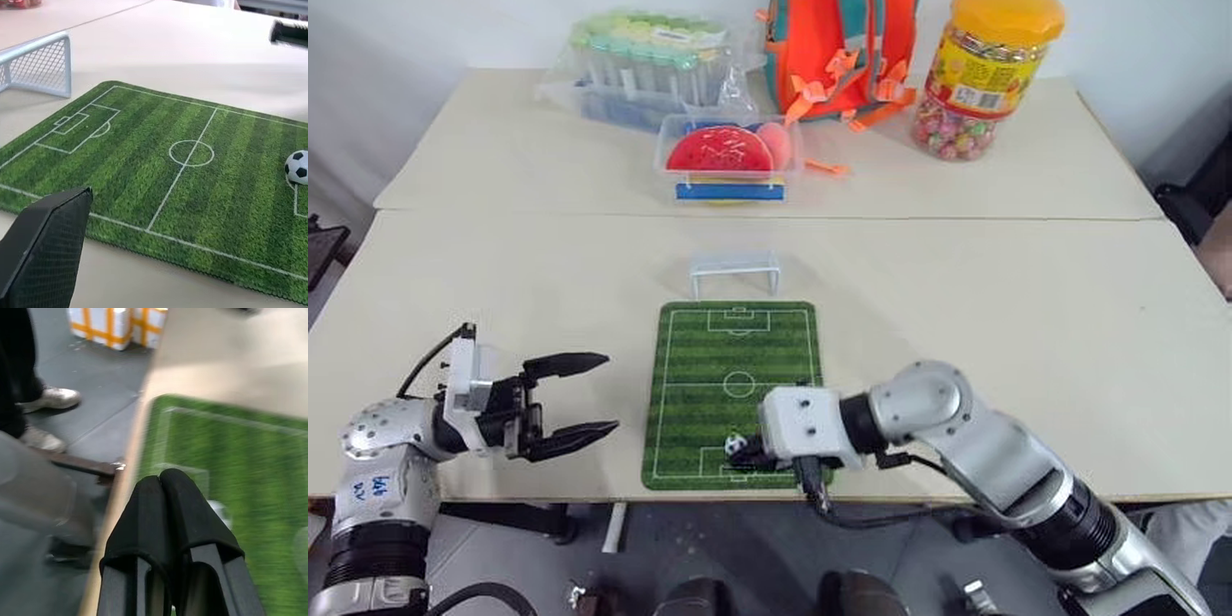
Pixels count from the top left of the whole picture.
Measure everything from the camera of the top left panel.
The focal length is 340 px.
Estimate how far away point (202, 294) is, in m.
0.148
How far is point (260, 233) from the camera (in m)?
0.178
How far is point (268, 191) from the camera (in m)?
0.211
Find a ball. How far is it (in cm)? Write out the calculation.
Pixel: (303, 167)
Opposite edges: (303, 150), (303, 184)
Apparent size = 184 - 150 = 34 px
Physical size: about 2.3 cm
Depth = focal length * physical size / apparent size = 340 * 2.3 / 34 = 23.0 cm
